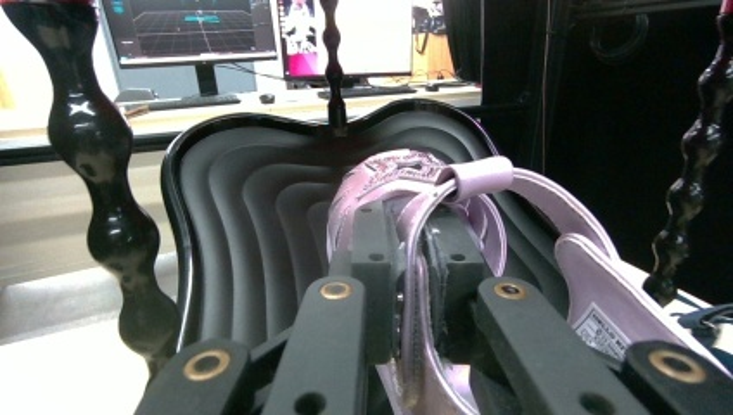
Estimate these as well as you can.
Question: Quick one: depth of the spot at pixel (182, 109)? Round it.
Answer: roughly 4ft

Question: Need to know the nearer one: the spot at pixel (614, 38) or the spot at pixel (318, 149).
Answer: the spot at pixel (318, 149)

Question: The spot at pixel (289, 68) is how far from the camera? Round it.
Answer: roughly 5ft

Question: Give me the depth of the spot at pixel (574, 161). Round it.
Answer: roughly 5ft

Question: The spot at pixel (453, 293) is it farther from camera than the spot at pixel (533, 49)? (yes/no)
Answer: no

